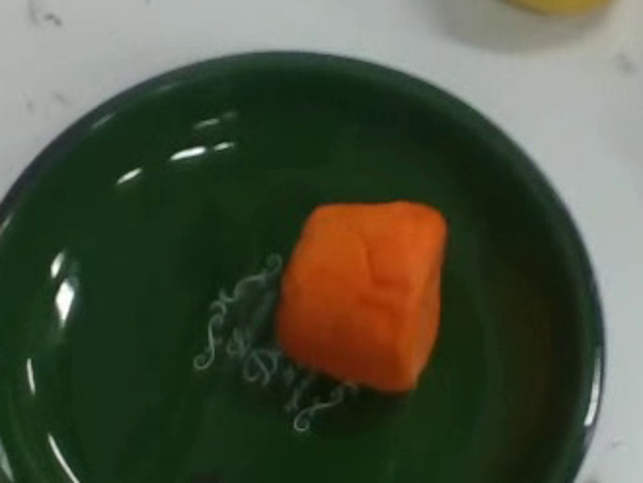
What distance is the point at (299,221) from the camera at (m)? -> 0.453 metres
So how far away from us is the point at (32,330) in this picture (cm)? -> 42.5 centimetres
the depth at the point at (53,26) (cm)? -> 50.2 centimetres
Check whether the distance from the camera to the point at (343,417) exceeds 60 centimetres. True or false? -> false
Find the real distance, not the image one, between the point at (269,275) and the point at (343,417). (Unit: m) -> 0.063 metres
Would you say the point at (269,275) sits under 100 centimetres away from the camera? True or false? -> true
